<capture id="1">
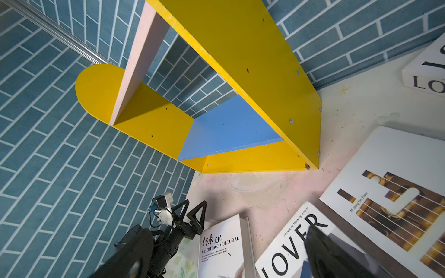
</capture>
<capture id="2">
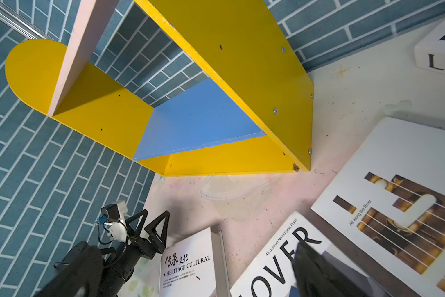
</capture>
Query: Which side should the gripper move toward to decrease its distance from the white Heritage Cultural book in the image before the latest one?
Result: right
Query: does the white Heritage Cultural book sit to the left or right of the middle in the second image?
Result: right
